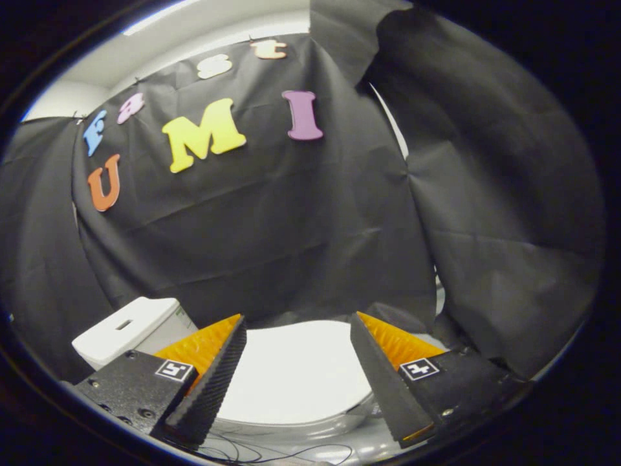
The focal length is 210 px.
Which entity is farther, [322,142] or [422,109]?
[322,142]

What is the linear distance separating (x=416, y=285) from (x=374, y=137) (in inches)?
31.42

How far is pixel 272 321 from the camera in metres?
1.046

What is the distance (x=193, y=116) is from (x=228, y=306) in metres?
1.130

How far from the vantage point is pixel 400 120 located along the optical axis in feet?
2.148

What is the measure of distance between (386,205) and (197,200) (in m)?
0.847

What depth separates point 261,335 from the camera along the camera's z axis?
49.1 cm

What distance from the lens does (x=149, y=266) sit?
89.1 centimetres

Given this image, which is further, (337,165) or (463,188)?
(337,165)

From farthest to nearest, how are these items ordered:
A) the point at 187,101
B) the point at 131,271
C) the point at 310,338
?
the point at 131,271, the point at 187,101, the point at 310,338

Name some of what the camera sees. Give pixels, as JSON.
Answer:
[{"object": "white toilet lid", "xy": [295, 375]}]

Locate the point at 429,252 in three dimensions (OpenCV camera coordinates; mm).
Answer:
(545, 97, 835)

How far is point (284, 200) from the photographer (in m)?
0.890

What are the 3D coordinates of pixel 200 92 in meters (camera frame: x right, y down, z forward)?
(-0.536, -0.813, 0.682)

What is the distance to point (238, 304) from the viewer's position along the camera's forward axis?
992 millimetres

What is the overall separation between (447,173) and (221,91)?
1.057m

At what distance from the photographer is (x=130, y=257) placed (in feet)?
2.836

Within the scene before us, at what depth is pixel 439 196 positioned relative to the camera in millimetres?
672
